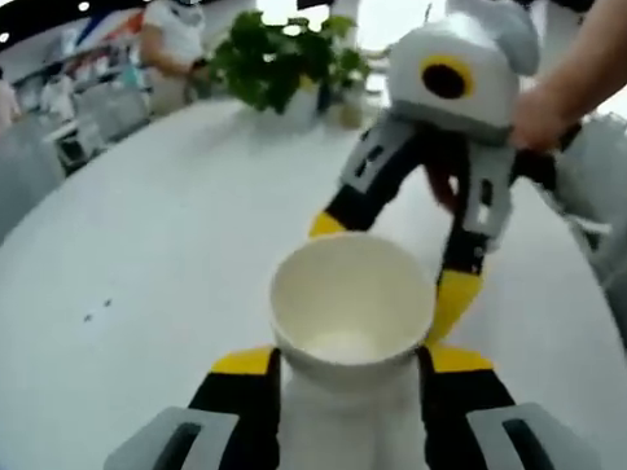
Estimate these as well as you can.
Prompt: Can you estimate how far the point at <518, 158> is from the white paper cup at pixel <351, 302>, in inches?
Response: 5.5

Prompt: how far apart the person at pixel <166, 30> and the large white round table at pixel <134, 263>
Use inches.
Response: 44.0

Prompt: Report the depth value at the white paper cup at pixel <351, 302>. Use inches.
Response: 6.0

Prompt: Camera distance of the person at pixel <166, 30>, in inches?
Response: 31.8

